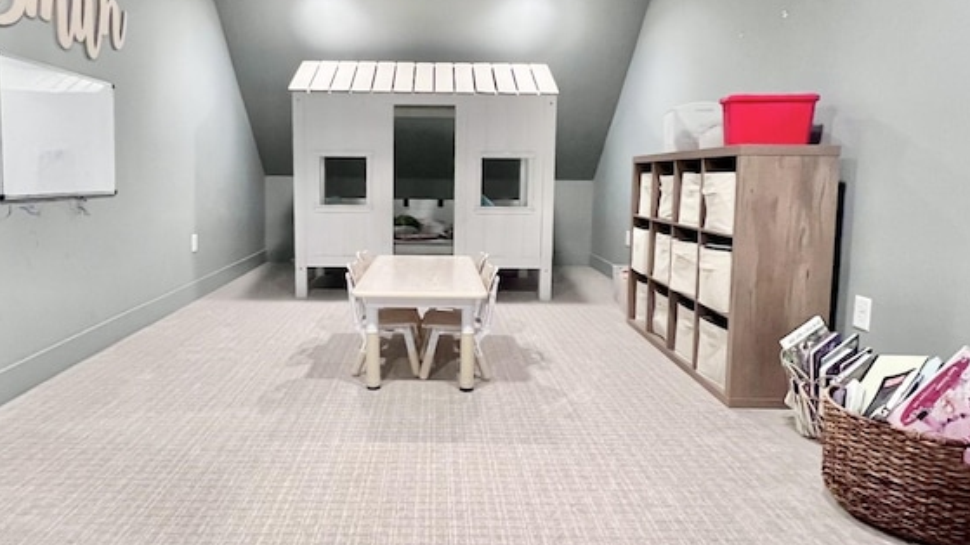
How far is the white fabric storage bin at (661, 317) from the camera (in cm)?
446.9
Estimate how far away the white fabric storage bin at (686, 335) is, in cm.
389.1
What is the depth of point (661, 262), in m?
4.322
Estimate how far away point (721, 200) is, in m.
3.377
